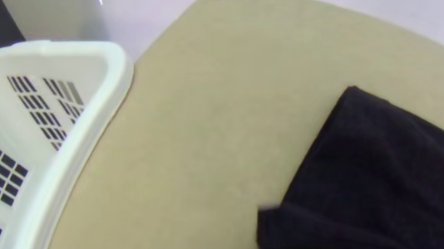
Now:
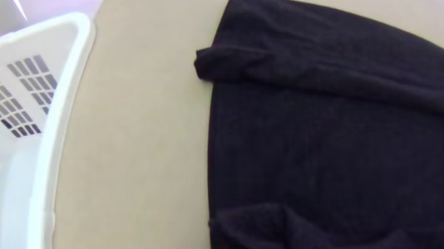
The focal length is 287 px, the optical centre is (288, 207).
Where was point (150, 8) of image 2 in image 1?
[216, 71]
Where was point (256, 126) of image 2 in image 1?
out of view
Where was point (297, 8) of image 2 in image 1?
[440, 147]
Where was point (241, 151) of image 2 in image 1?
out of view
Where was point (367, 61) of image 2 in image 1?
out of view
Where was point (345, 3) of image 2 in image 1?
out of view
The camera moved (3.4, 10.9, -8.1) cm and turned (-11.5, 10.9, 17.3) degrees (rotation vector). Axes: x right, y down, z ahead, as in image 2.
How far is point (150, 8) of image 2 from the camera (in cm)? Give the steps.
Same point in image 1: (216, 71)
Lens distortion: too large to triangulate
Depth ≈ 22.7 cm
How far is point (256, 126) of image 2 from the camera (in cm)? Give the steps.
Same point in image 1: out of view, so can't triangulate
Depth ≈ 21.9 cm
